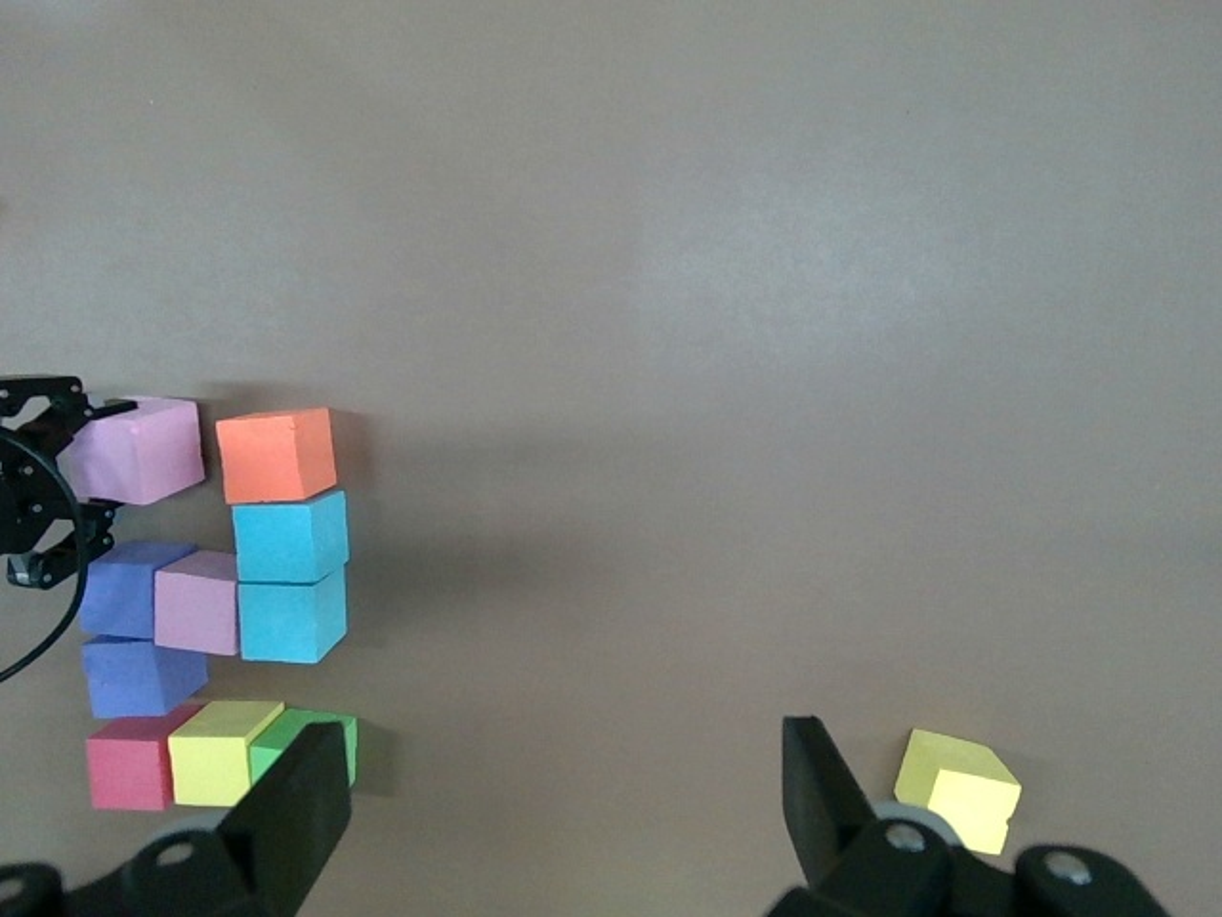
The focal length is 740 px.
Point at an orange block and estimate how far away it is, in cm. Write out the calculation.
Position in the image: (277, 457)
Edge pixels: (272, 413), (282, 501)
Apparent span = sqrt((282 - 272)**2 + (501 - 413)**2) = 89 px
Actual span ~ 6.4 cm
Distance from the camera = focal length * actual span / apparent span = 740 * 6.4 / 89 = 53.2 cm
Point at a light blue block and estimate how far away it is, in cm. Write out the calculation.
Position in the image: (291, 543)
Edge pixels: (288, 502), (297, 584)
Apparent span = sqrt((297 - 288)**2 + (584 - 502)**2) = 82 px
Actual span ~ 6.2 cm
Distance from the camera = focal length * actual span / apparent span = 740 * 6.2 / 82 = 56.0 cm
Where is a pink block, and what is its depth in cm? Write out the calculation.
Position in the image: (197, 587)
Edge pixels: (196, 553), (196, 650)
Apparent span = 650 - 553 = 97 px
Actual span ~ 7.6 cm
Distance from the camera = focal length * actual span / apparent span = 740 * 7.6 / 97 = 58.0 cm
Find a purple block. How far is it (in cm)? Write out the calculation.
Position in the image: (138, 457)
Edge pixels: (132, 411), (132, 503)
Apparent span = 503 - 411 = 92 px
Actual span ~ 6.5 cm
Distance from the camera = focal length * actual span / apparent span = 740 * 6.5 / 92 = 52.3 cm
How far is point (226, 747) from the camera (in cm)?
57.3
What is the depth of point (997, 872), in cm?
10.4
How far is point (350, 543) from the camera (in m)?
0.603
